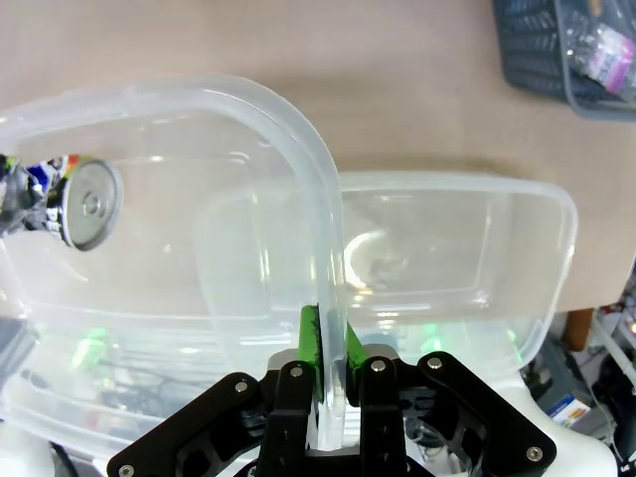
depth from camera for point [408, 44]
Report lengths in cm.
Around 28.8 centimetres
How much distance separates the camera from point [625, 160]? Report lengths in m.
Around 0.318 metres
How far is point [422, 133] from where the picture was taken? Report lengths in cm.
Around 32.7 centimetres
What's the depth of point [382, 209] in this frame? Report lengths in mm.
Around 363 millimetres
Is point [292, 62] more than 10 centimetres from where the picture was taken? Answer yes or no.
Yes
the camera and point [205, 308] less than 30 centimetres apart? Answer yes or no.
No
